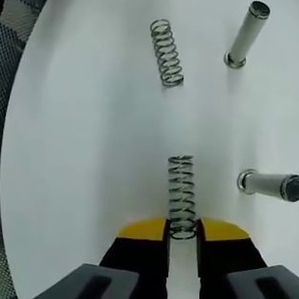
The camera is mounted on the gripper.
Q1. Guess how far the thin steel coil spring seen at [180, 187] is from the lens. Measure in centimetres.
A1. Around 12.6 centimetres

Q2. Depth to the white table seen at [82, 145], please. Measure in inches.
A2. Around 5.2 inches

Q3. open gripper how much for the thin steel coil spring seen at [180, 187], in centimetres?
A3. Around 1.6 centimetres

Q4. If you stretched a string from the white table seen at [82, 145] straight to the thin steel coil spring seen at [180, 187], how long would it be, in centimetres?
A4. Around 7.2 centimetres

